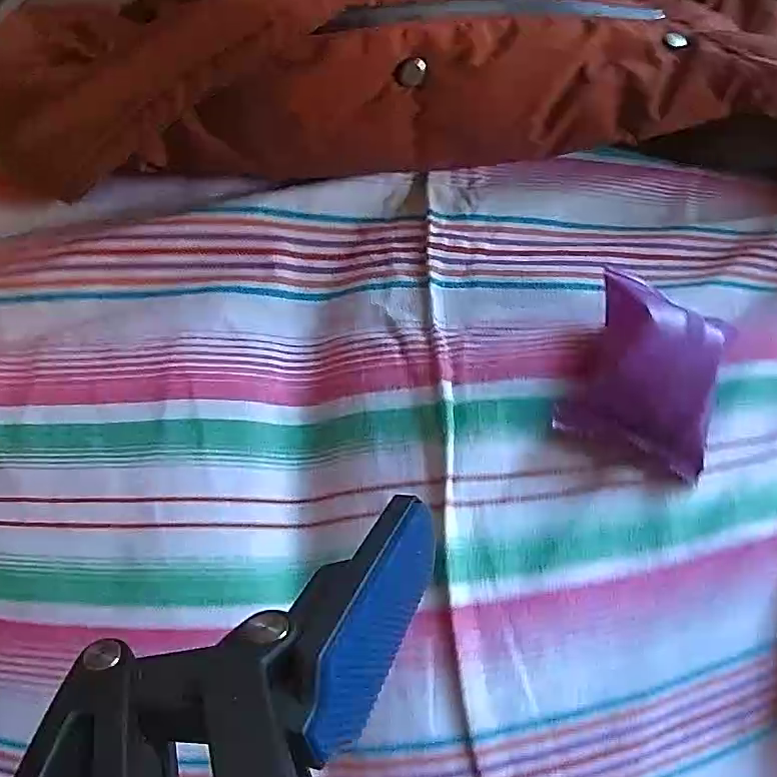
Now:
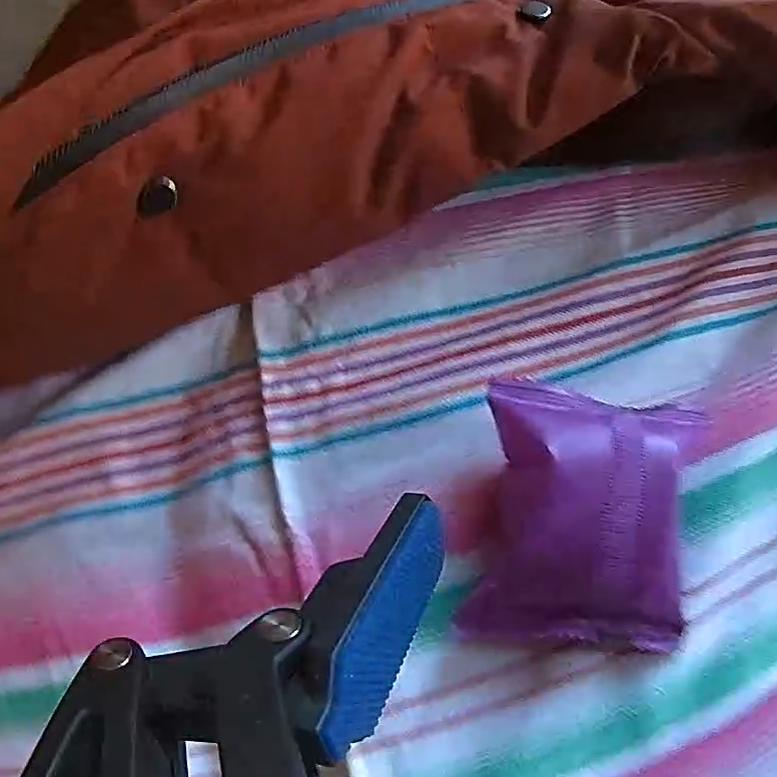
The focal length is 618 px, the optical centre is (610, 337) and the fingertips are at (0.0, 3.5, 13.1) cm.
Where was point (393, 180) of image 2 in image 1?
[561, 122]
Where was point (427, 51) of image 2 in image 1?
[605, 44]
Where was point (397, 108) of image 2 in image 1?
[577, 75]
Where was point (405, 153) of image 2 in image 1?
[574, 107]
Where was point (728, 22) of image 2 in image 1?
out of view
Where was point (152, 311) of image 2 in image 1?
[357, 156]
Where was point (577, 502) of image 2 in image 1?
[660, 349]
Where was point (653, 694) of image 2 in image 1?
[672, 515]
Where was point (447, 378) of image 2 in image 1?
[562, 266]
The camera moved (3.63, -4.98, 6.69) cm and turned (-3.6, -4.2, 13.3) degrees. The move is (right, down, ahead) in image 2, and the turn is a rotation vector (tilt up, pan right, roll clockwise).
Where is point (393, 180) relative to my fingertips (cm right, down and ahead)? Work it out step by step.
Match in image 1: (561, 122)
Lens distortion: noticeable, but triangulation still works here
With the camera's turn undone = (561, 122) rotated by (3.6, 4.2, -13.3) degrees = (552, 92)
Shift in x = 552 - 393 = 159 px
Pixels from centre = 552 - 610 = -58 px
Depth = (focal length × move right - pixels from centre × move ahead) / shift = (618 × 3.63 - (-58) × 6.69) / 159 = (2243.34 - (-388.02)) / 159 = 2631.36 / 159 = 16.5 cm
Right of the camera ≈ -6.2 cm
Down from the camera ≈ -4.5 cm
From the fingertips = (right, down, depth) - fingertips = (-6.2, -4.5, 16.5) - (0.0, 3.5, 13.1) = (-6.2, -8.0, 3.4) cm
Would closing now pinch that exact spot? no
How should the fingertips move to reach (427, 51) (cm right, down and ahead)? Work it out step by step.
Match in image 1: (605, 44)
Lens distortion: too large to triangulate
Depth ≈ 15.3 cm
Right of the camera ≈ -5.1 cm
Down from the camera ≈ -8.0 cm
From the fingertips = (right, down, depth) - fingertips = (-5.1, -8.0, 15.3) - (0.0, 3.5, 13.1) = (-5.1, -11.5, 2.2) cm
Would closing now pinch that exact spot? no
